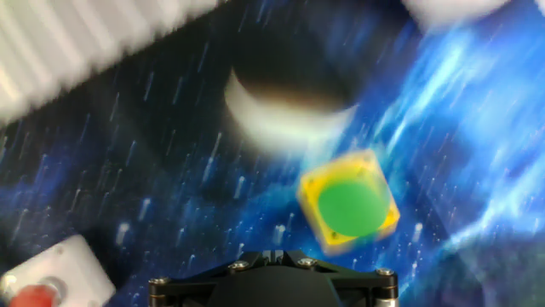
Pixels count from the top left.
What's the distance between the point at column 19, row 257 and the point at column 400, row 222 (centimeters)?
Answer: 41.7 cm
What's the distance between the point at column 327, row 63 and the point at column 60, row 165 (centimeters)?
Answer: 30.5 cm
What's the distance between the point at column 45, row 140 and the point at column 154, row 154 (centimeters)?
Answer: 11.9 cm
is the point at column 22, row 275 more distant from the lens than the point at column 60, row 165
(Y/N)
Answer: N
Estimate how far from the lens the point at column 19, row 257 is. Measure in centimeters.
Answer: Estimated at 42.2 cm.
